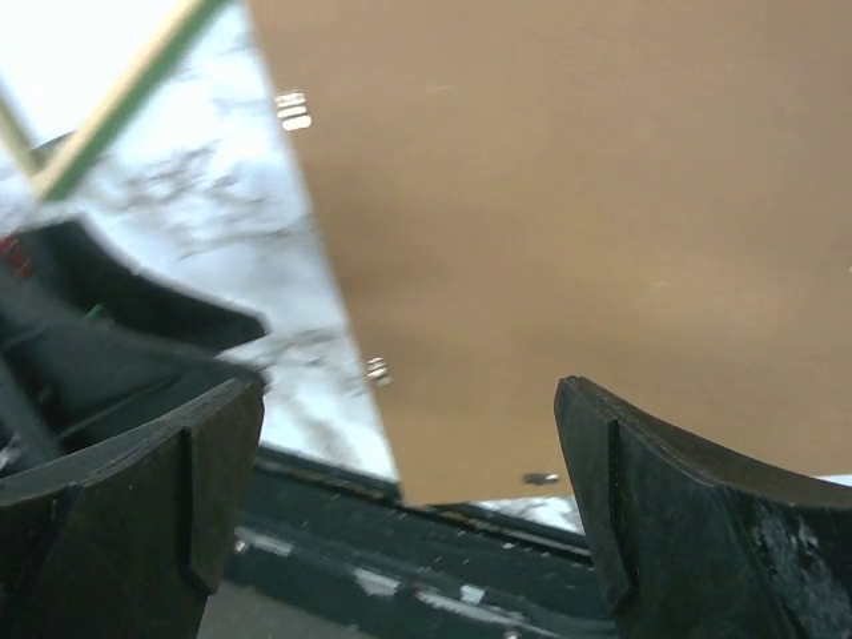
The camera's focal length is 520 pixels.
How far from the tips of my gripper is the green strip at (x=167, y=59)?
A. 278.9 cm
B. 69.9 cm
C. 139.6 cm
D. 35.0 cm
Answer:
D. 35.0 cm
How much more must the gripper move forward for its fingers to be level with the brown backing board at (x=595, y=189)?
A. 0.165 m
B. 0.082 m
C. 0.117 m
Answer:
A. 0.165 m
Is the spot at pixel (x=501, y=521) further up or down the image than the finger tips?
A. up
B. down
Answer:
B. down
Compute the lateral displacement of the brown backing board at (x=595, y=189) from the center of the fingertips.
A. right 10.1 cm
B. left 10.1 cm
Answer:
A. right 10.1 cm
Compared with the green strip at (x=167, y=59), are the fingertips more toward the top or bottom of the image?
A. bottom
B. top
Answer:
A. bottom
